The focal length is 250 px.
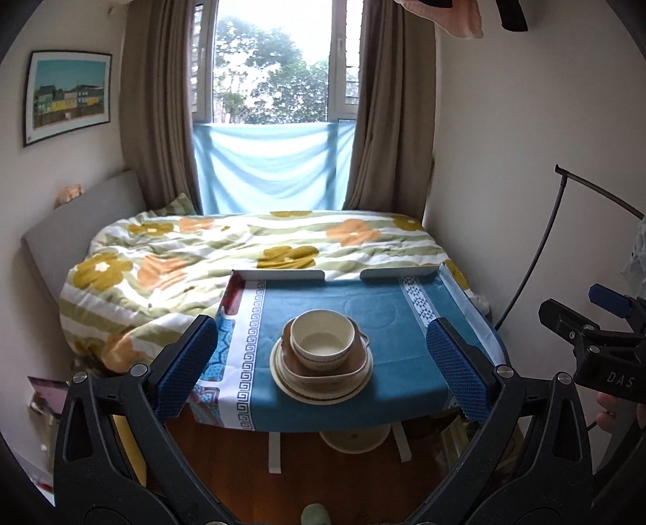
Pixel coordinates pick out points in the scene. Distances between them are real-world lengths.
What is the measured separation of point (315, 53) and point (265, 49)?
35.9 centimetres

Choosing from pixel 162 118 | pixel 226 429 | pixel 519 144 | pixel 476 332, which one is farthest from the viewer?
pixel 162 118

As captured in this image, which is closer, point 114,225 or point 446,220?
point 114,225

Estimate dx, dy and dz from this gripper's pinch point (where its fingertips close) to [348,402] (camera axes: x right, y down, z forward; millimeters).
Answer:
(45, 246, 257)

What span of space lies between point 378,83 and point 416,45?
430 millimetres

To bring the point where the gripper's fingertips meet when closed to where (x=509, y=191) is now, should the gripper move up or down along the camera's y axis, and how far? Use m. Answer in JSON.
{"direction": "up", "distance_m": 0.277}

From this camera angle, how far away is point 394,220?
1496 millimetres

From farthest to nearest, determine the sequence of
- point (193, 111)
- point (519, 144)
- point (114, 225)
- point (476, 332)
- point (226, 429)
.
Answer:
point (193, 111) > point (114, 225) > point (226, 429) > point (519, 144) > point (476, 332)

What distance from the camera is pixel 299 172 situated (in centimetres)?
173.9

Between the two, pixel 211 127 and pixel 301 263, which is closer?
pixel 301 263

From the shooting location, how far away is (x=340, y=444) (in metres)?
0.764

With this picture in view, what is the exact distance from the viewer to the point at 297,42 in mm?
1304

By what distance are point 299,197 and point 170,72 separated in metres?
1.349

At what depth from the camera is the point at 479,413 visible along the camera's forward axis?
6.4 centimetres

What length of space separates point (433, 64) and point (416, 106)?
0.360 m

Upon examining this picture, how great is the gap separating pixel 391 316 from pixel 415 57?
1605mm

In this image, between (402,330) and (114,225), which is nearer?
(402,330)

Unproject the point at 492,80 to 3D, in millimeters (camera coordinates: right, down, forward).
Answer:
(805, -798, 778)

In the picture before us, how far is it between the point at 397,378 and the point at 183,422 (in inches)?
42.29

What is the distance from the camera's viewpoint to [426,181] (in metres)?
1.563

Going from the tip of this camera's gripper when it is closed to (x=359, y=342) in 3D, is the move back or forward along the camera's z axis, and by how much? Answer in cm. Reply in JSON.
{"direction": "forward", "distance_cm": 28.7}

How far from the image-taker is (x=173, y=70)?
1.093 metres

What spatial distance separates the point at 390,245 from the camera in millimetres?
1283

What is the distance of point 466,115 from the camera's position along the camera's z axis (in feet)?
3.453

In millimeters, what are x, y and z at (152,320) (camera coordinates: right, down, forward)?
(-618, 261, 715)

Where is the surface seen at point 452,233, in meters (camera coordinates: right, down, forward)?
(0.754, -0.084, 1.326)

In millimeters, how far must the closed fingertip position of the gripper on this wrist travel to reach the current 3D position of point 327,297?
540
